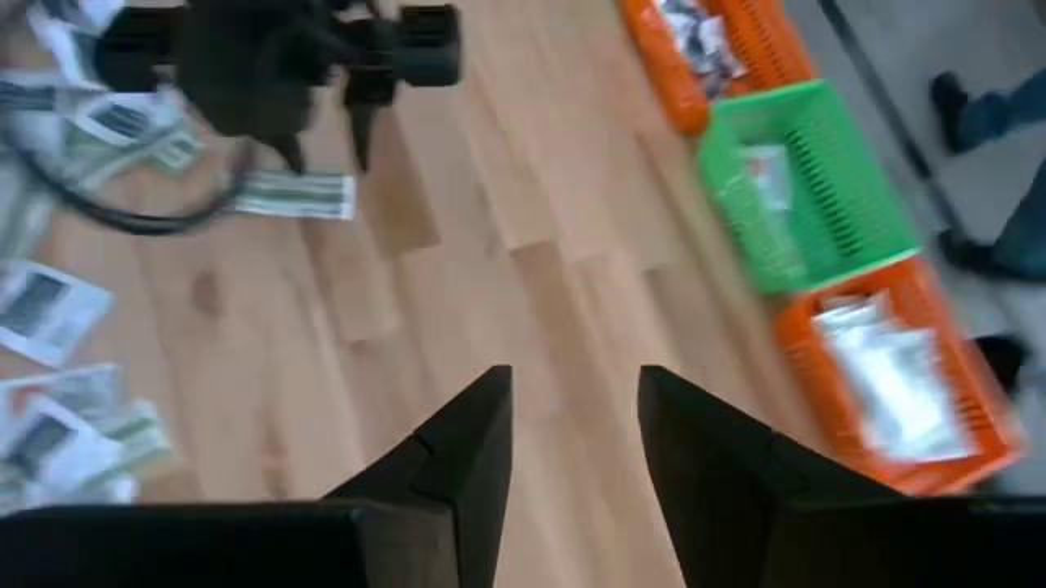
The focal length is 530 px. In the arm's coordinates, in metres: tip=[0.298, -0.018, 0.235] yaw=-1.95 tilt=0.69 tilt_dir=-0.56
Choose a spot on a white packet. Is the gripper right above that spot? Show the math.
White packet: pixel (53, 304)
Spot straight below the gripper: (491, 442)
Gap right in the picture: about -0.263 m
Gap up in the picture: about 0.073 m
Picture right, in the arm's axes = (cos(yaw), sin(yaw)) = (cos(-1.95), sin(-1.95)) = (-0.370, -0.929)
Picture up, in the arm's axes = (-sin(yaw), cos(yaw)) = (0.929, -0.370)
Move = gap right * picture right + gap up * picture up = -0.263 * (-0.370, -0.929) + 0.073 * (0.929, -0.370) = (0.165, 0.217) m
Target = tip + move = (0.298, -0.018) + (0.165, 0.217) = (0.463, 0.199) m
Distance to move = sqrt(0.165^2 + 0.217^2) = 0.273 m
Lined up (within 0.02 m)? 0.273 >= 0.02, so no
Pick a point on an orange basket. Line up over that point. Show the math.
Orange basket: pixel (902, 278)
Spot straight below the gripper: (491, 442)
Gap right in the picture: about 0.298 m
Gap up in the picture: about 0.119 m
Picture right, in the arm's axes = (cos(yaw), sin(yaw)) = (cos(-1.95), sin(-1.95)) = (-0.370, -0.929)
Picture up, in the arm's axes = (-sin(yaw), cos(yaw)) = (0.929, -0.370)
Move = gap right * picture right + gap up * picture up = 0.298 * (-0.370, -0.929) + 0.119 * (0.929, -0.370) = (0.000, -0.321) m
Target = tip + move = (0.298, -0.018) + (0.000, -0.321) = (0.298, -0.339) m
Distance to move = sqrt(0.000^2 + (-0.321)^2) = 0.321 m
Lined up before moving (within 0.02 m)? 0.321 >= 0.02, so no
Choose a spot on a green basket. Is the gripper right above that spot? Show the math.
Green basket: pixel (840, 236)
Spot straight below the gripper: (491, 442)
Gap right in the picture: about 0.279 m
Gap up in the picture: about 0.165 m
Picture right, in the arm's axes = (cos(yaw), sin(yaw)) = (cos(-1.95), sin(-1.95)) = (-0.370, -0.929)
Picture up, in the arm's axes = (-sin(yaw), cos(yaw)) = (0.929, -0.370)
Move = gap right * picture right + gap up * picture up = 0.279 * (-0.370, -0.929) + 0.165 * (0.929, -0.370) = (0.050, -0.320) m
Target = tip + move = (0.298, -0.018) + (0.050, -0.320) = (0.348, -0.338) m
Distance to move = sqrt(0.050^2 + (-0.320)^2) = 0.324 m
Lined up (within 0.02 m)? 0.324 >= 0.02, so no
